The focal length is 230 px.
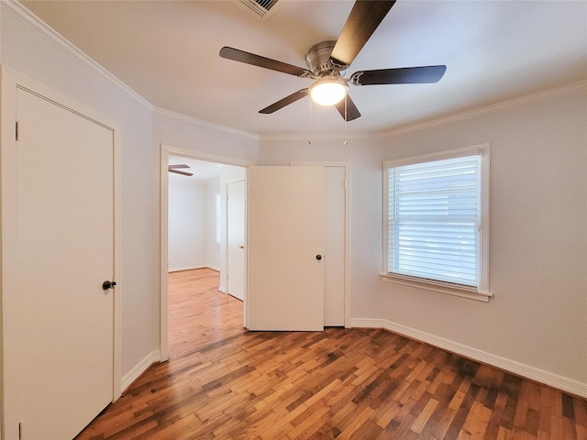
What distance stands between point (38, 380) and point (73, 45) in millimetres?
1910

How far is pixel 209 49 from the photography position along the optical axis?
55.9 inches

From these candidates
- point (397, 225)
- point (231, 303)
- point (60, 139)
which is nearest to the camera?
point (60, 139)

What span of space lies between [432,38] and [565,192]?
169cm

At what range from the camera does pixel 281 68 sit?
1218 mm

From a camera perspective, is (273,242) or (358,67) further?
(273,242)

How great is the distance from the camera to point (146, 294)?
212 cm

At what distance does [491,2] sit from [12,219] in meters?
2.53

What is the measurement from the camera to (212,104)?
2129mm

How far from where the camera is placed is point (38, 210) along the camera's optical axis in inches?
48.2

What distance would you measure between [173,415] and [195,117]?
256 cm

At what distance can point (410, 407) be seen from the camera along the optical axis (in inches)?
66.3

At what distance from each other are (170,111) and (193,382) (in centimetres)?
247

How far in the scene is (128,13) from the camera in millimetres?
1166

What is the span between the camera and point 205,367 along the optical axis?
2143 mm

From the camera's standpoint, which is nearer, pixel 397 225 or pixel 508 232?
pixel 508 232

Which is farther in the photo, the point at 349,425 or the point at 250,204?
the point at 250,204

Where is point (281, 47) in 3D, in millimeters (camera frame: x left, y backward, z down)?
(74, -1385, -1037)

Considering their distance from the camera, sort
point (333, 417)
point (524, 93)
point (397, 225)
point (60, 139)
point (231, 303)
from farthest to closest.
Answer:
point (231, 303) → point (397, 225) → point (524, 93) → point (333, 417) → point (60, 139)

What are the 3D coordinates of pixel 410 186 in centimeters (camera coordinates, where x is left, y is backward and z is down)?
(-136, -268, -39)

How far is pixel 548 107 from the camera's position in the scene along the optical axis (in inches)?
75.7

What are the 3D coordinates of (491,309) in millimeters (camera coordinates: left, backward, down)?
(-1874, -2189, 848)

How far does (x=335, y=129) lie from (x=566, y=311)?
8.66 feet
